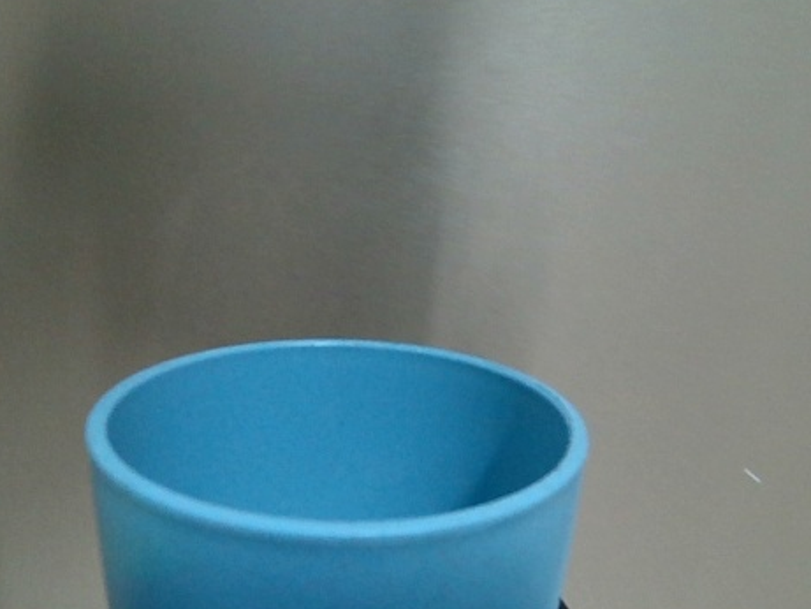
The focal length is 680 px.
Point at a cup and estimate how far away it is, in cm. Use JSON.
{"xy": [343, 583], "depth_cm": 8.5}
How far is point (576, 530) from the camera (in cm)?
21.9
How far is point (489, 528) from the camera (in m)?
0.093
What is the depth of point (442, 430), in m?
0.148
